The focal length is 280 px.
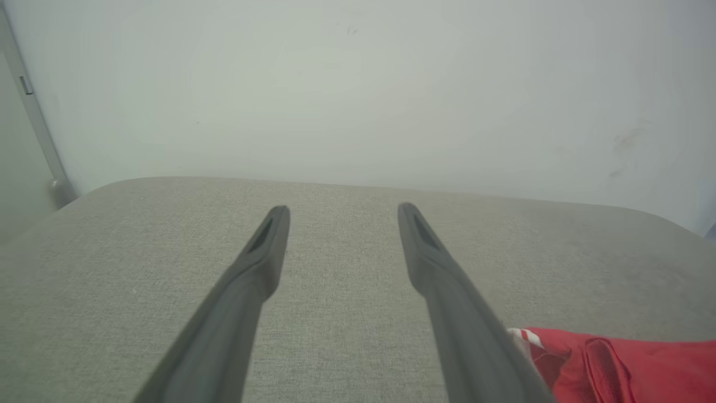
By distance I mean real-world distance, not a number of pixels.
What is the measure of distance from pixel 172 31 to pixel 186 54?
0.044 meters

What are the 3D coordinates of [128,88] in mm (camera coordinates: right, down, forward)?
(-469, -207, 545)

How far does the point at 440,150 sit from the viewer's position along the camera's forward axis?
64.9 centimetres

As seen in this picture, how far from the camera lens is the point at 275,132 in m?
0.607

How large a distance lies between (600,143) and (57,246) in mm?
1027

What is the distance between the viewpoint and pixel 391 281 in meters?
0.277

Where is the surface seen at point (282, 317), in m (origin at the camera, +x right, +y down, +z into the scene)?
(-0.064, 0.108, 0.230)

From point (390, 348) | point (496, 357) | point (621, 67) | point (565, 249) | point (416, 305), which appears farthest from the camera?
point (621, 67)

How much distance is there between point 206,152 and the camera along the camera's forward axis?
620 millimetres

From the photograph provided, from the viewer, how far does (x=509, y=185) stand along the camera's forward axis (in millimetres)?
708

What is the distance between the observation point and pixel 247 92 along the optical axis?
0.563 meters

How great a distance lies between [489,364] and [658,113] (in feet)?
3.133

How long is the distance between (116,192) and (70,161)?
393 millimetres

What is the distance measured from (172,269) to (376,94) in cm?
47.7

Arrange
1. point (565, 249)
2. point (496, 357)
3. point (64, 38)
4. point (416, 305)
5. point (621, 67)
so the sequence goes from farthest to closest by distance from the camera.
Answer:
point (621, 67) > point (64, 38) > point (565, 249) > point (416, 305) > point (496, 357)

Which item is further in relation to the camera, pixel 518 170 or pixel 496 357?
pixel 518 170

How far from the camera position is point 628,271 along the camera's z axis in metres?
0.332

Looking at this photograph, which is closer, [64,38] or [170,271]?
[170,271]

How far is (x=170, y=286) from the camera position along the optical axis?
0.801 ft

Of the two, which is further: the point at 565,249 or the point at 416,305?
the point at 565,249

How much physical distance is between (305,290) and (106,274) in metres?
0.190

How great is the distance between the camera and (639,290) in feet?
0.992

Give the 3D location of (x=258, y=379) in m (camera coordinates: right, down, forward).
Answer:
(-0.070, 0.133, 0.188)
